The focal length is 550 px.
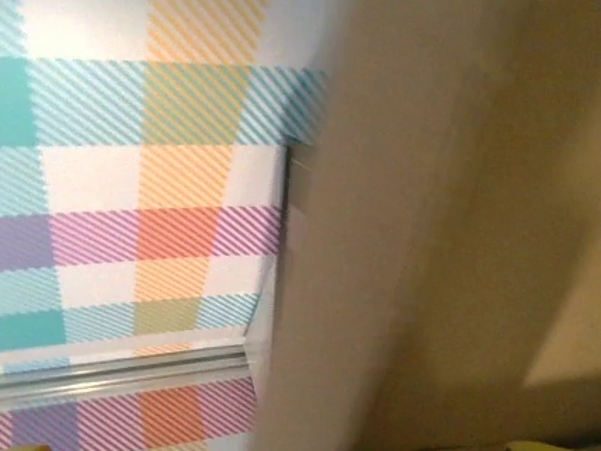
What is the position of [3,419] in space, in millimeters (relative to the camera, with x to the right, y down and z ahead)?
(-410, 267, 718)

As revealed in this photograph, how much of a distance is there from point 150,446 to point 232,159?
1.481ft

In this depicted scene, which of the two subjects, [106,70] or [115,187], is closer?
[106,70]

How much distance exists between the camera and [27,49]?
398 mm

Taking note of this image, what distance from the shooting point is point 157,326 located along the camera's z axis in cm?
74.6

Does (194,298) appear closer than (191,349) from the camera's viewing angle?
Yes

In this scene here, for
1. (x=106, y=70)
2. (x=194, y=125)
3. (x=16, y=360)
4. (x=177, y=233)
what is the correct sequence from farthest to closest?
(x=16, y=360) > (x=177, y=233) > (x=194, y=125) > (x=106, y=70)

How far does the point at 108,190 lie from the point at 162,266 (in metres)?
0.144

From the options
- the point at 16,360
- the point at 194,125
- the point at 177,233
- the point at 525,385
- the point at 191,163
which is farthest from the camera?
the point at 16,360

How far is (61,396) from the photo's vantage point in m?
0.755

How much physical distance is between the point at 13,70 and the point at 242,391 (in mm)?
586

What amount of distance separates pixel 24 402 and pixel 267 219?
0.446 meters

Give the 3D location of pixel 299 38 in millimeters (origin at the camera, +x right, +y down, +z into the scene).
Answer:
(-1, -151, 459)

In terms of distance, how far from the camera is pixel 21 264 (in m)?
0.573

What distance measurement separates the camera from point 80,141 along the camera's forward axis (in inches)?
18.67

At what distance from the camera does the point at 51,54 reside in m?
0.406

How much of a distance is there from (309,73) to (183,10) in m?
0.125

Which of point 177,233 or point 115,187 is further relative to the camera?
point 177,233

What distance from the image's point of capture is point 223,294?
727mm

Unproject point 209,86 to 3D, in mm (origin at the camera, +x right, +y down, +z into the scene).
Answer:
(-77, -117, 471)

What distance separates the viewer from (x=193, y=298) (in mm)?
716

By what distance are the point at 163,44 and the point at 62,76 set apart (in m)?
0.082

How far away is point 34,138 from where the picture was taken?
45.7 centimetres
